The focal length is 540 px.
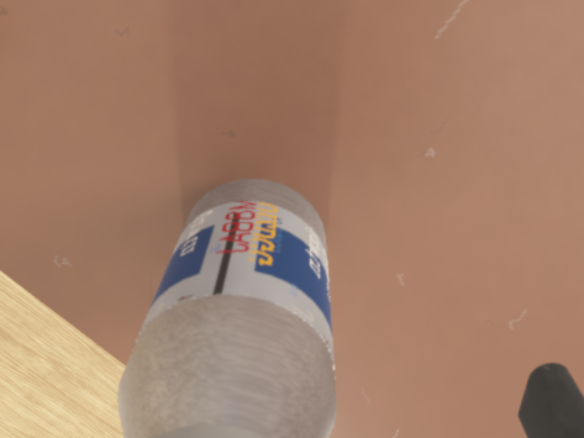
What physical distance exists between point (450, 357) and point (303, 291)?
9.3 centimetres

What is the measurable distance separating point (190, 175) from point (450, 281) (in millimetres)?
87

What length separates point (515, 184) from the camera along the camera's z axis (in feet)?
0.506

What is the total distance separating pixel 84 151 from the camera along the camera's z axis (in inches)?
6.02

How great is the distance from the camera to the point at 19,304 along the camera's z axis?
3.612 feet

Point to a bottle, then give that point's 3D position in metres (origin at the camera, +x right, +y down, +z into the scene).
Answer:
(231, 367), at (-0.010, 0.025, 0.092)

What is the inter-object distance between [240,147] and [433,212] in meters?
0.060

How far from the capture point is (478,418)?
0.652 ft

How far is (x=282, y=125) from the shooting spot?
14.8 centimetres

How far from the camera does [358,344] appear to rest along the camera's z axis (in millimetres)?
183

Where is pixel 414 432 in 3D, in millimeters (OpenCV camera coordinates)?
(47, 82, 203)

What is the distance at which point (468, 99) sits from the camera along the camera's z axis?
0.143 metres

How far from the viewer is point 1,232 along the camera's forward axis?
0.166 metres

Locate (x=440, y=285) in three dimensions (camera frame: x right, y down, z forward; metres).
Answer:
(0.048, 0.021, 0.171)
